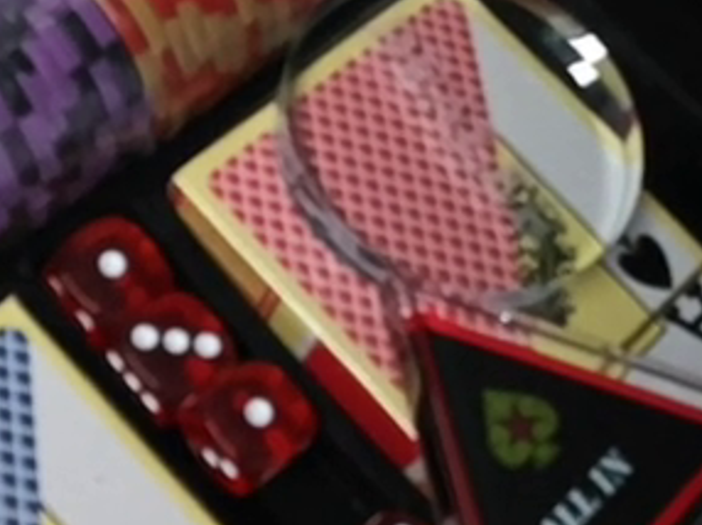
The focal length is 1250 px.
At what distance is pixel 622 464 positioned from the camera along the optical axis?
0.19 m

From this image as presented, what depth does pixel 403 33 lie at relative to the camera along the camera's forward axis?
210 millimetres

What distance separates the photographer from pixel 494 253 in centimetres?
19.9

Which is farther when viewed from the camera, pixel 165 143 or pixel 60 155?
pixel 165 143

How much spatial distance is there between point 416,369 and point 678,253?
5.6cm

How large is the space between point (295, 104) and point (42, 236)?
4.6cm

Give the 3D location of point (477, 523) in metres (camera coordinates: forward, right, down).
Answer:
(0.180, 0.019, 0.038)

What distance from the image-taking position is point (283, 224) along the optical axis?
0.645 feet

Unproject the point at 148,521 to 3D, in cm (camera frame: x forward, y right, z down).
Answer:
(17.2, -2.8, 3.6)

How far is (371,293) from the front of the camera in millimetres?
195

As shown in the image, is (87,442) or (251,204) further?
(251,204)

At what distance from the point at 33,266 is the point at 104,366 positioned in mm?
19

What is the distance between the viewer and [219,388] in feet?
0.62

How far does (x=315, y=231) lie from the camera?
7.75 inches

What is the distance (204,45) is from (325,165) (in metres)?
0.03

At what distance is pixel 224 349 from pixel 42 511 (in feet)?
0.13

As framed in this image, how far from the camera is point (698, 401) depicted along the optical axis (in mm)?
196

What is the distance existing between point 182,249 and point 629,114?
7.9 centimetres

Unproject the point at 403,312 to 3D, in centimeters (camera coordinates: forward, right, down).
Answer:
(19.1, 0.8, 0.8)

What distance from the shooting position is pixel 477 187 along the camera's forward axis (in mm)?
202
